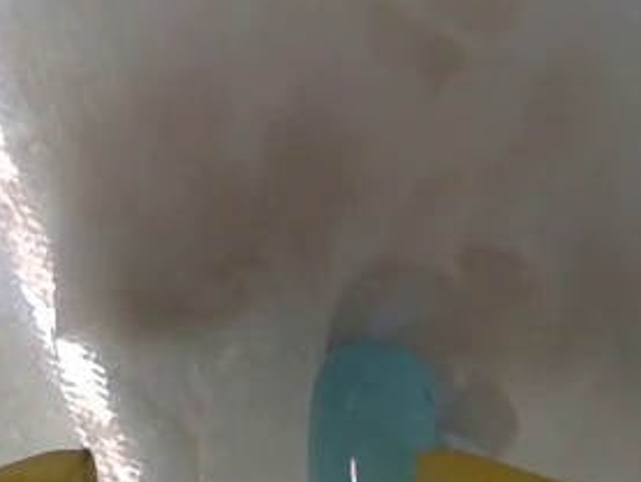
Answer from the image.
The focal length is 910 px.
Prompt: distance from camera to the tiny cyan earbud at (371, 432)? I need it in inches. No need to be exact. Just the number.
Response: 4

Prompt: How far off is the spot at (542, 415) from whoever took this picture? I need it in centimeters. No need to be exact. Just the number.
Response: 11

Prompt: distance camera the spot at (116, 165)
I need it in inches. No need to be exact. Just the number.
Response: 4

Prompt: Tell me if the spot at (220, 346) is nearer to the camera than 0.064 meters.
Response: no

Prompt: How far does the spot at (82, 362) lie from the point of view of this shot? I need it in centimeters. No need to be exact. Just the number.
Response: 11

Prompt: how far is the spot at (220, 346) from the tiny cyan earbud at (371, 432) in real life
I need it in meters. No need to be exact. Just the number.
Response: 0.02

